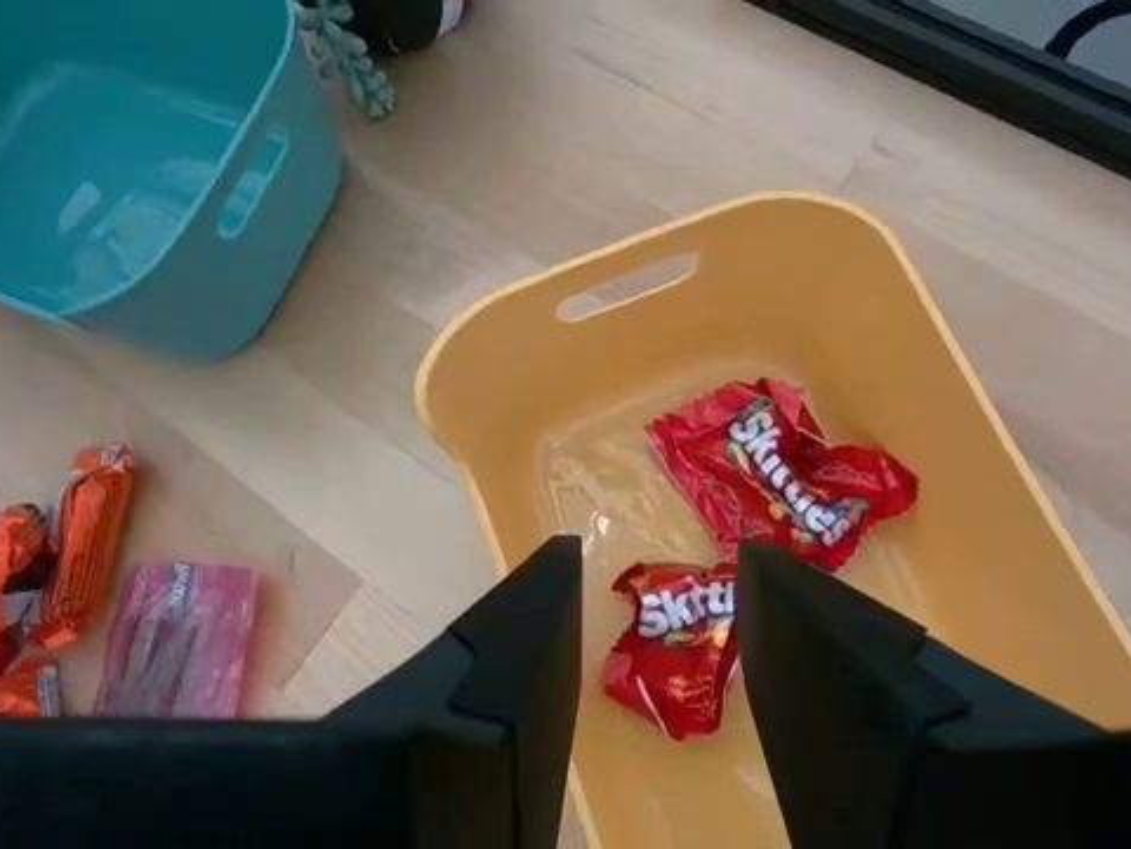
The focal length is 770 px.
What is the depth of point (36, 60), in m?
0.36
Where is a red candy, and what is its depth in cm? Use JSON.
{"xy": [672, 659], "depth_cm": 24.1}
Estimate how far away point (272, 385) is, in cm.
30.9
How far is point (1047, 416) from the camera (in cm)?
27.4
